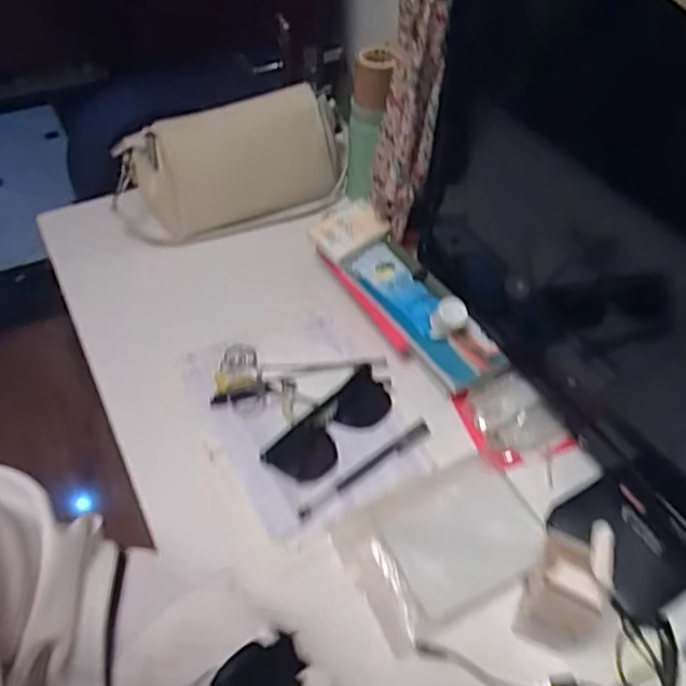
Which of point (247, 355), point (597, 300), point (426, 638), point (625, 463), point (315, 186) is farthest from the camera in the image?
point (315, 186)

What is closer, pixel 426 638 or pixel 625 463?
pixel 426 638

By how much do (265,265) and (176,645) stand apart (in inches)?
17.51

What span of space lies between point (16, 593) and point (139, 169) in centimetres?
49.1

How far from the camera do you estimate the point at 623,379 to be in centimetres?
62.0

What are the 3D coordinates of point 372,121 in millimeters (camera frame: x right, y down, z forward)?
(31, -232, 686)

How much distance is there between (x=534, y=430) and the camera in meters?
0.589

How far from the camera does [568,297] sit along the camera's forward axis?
26.63 inches

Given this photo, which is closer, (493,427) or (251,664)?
(251,664)

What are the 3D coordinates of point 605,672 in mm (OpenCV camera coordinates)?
(181, 227, 452)

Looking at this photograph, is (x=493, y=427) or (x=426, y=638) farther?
(x=493, y=427)

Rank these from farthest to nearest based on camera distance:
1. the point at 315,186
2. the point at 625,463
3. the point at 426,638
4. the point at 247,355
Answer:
the point at 315,186, the point at 247,355, the point at 625,463, the point at 426,638

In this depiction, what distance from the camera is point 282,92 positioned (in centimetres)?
70.2

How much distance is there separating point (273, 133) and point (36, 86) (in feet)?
4.191

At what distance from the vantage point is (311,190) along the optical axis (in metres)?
0.770

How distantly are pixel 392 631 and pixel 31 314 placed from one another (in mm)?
1553

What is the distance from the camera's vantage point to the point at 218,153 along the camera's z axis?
717 millimetres

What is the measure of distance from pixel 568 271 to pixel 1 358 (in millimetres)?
1542

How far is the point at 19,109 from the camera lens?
178.0 centimetres

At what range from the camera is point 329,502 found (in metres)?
0.537

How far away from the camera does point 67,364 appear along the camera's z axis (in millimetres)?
1735

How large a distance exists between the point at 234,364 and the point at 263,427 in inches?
3.04

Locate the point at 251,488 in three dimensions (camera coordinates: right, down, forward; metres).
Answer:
(-0.077, 0.122, 0.552)
